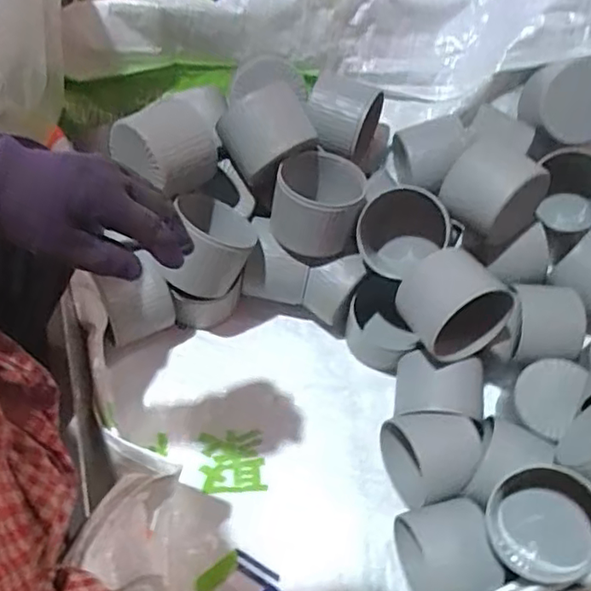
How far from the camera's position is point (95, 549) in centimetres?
48.7

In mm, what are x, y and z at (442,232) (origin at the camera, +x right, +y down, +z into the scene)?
(179, -75, 757)

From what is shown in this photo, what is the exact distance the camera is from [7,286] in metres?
0.558

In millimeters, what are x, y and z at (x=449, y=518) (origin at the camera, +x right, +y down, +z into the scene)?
(169, 247, 655)

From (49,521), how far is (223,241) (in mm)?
356

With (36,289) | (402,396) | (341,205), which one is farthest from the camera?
(402,396)

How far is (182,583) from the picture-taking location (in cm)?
64.5

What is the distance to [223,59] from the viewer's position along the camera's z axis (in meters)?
0.833

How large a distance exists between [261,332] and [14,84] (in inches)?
15.91

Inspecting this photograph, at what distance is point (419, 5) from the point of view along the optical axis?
0.925 metres

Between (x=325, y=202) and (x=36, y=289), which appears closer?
(x=36, y=289)

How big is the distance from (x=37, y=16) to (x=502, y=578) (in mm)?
762

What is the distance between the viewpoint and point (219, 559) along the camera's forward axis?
0.664m

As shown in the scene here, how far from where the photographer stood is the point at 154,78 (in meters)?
0.863

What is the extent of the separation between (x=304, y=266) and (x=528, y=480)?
0.356 metres

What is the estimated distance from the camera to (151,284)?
70.7cm

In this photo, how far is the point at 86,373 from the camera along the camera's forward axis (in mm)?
642

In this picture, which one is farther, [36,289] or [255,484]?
[255,484]

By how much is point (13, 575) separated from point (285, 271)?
519mm

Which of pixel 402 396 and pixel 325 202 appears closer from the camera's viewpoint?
pixel 325 202

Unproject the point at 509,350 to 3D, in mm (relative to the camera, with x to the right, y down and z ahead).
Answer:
(263, 70, 752)

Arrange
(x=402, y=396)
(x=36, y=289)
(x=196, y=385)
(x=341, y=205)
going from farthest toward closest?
(x=402, y=396)
(x=196, y=385)
(x=341, y=205)
(x=36, y=289)

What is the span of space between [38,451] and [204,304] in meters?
0.330
